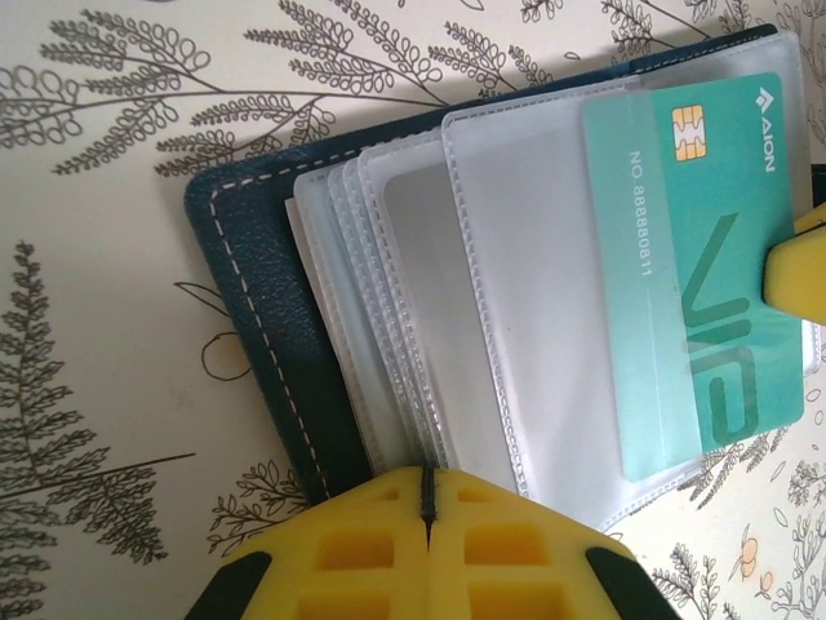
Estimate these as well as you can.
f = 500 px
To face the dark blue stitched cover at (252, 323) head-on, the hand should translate 28 millimetres left and 36 millimetres up.
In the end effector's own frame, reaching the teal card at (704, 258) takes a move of 63 millimetres right, 33 millimetres up and 38 millimetres forward.
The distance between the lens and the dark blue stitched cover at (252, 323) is 78 millimetres.
